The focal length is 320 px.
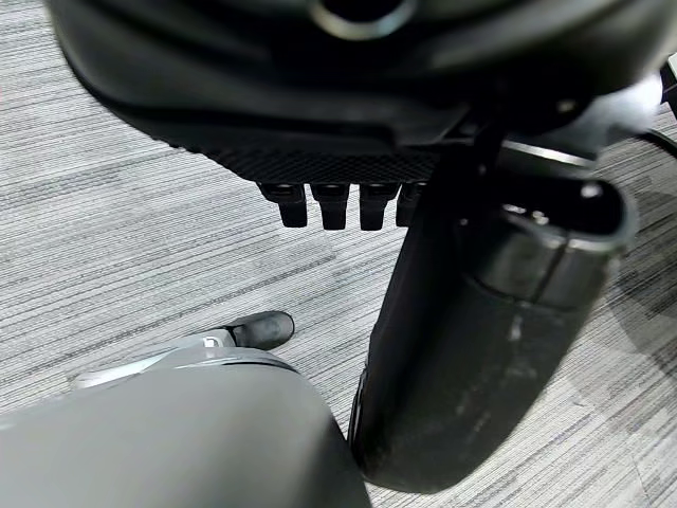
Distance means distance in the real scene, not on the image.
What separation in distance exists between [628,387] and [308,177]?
1009 mm

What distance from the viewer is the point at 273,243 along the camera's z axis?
0.606m

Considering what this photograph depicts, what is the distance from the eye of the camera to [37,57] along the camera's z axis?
55.8cm

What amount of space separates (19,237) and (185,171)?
0.273 meters

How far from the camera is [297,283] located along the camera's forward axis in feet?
1.987

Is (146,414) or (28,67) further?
(28,67)

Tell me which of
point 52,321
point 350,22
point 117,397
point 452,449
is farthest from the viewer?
point 52,321

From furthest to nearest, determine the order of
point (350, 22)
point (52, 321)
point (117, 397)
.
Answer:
point (52, 321) > point (117, 397) > point (350, 22)

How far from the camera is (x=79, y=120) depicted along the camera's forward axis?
0.559 meters

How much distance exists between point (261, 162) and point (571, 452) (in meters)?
0.902

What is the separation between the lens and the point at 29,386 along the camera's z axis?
1.563 feet

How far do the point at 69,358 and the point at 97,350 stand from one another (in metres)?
0.040

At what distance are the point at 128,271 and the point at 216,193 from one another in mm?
198

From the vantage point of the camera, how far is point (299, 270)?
24.05 inches

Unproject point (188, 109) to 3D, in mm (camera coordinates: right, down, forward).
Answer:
(-27, -25, 51)

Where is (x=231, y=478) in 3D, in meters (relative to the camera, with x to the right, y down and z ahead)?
(-0.030, 0.051, 0.078)

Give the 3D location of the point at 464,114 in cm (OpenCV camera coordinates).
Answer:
(1.7, -2.4, 5.0)

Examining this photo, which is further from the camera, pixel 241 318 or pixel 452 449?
pixel 241 318

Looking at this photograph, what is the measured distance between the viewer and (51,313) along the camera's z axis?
0.501 meters

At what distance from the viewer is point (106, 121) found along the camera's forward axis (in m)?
0.571

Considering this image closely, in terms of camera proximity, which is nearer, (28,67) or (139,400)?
(139,400)

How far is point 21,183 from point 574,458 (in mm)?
1179

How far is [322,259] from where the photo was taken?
0.629 metres
